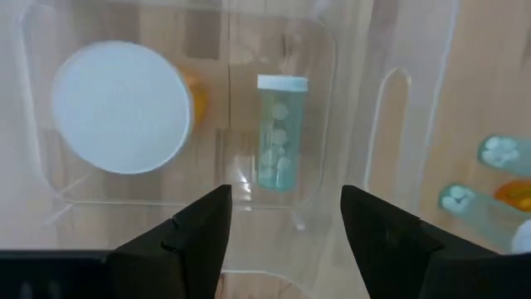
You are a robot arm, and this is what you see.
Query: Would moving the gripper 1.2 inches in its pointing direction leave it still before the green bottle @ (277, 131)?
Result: yes
